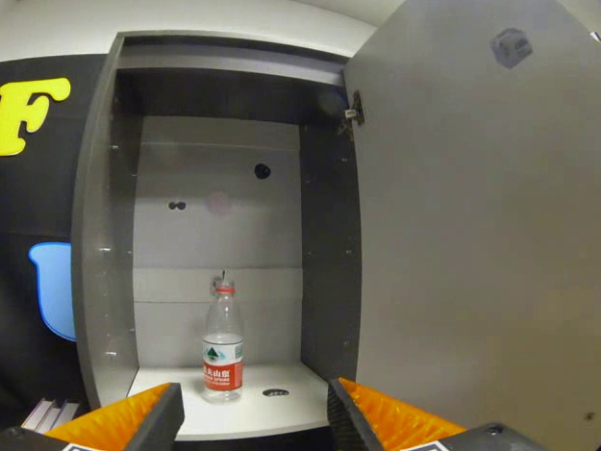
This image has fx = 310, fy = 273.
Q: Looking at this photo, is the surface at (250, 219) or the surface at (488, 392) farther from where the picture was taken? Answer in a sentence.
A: The surface at (250, 219) is farther.
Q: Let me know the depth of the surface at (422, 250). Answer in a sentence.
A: The camera is 30.1 centimetres from the surface at (422, 250).
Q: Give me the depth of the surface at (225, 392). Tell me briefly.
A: 40.9 centimetres, roughly.
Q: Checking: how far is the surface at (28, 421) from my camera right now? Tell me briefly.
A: 26.6 centimetres, roughly.
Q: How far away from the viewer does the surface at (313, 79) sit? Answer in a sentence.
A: It's roughly 43.0 centimetres from the lens.
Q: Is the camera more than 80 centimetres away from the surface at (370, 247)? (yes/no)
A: no
